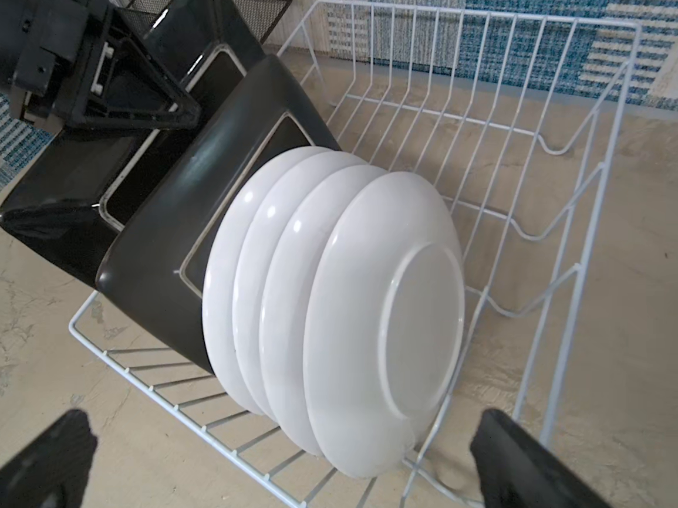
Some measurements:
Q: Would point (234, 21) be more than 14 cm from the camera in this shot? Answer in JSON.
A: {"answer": true}
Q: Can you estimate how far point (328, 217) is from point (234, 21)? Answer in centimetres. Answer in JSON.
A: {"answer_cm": 16.5}
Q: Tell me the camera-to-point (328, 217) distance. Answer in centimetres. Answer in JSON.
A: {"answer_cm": 24.4}
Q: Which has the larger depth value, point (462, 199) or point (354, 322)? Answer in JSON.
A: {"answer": "point (462, 199)"}
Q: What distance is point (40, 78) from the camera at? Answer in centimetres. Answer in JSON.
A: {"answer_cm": 15.9}
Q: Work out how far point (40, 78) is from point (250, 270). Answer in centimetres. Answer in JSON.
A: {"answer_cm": 14.2}
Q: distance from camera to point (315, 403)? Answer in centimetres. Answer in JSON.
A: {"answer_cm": 23.3}
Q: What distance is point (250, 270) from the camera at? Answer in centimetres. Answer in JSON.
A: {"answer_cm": 23.8}
